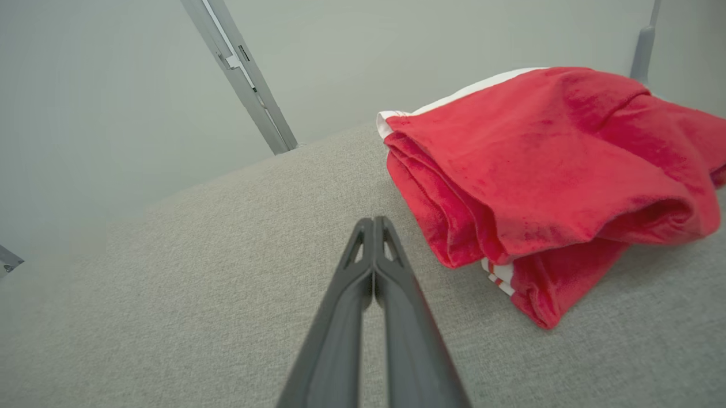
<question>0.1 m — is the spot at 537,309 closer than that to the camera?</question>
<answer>no</answer>
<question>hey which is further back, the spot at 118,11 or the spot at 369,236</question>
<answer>spot at 118,11</answer>
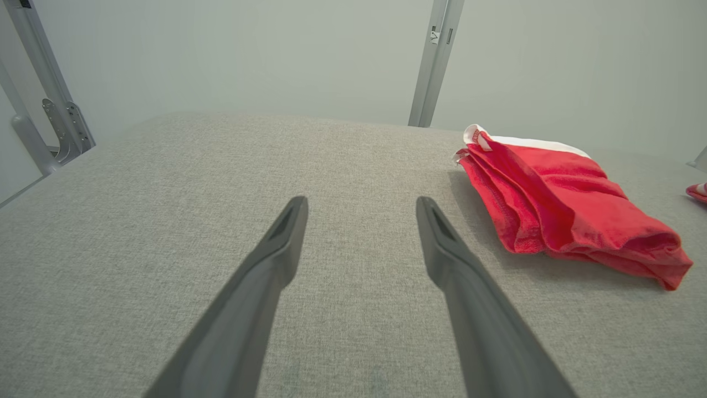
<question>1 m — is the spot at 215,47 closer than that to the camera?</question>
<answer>yes</answer>
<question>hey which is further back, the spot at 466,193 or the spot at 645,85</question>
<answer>spot at 645,85</answer>
